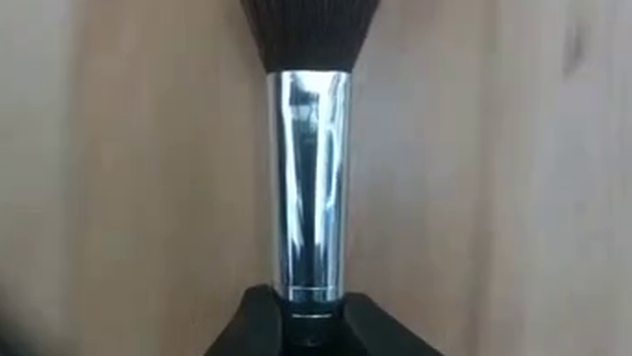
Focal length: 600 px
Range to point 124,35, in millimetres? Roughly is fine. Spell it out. one hundred four millimetres
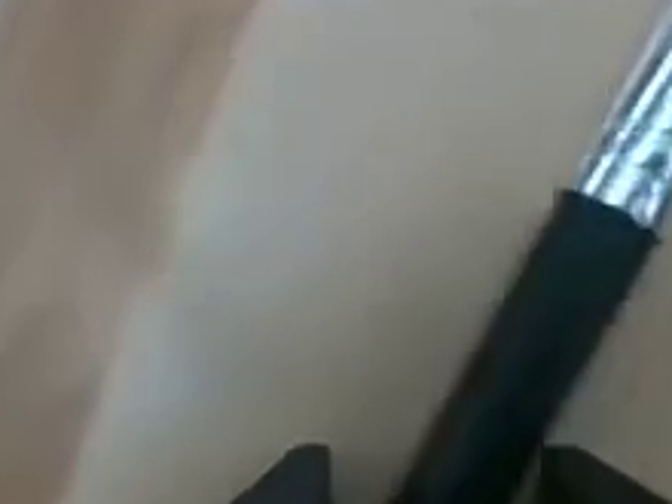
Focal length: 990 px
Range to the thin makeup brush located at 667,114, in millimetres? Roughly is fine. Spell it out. one hundred twelve millimetres
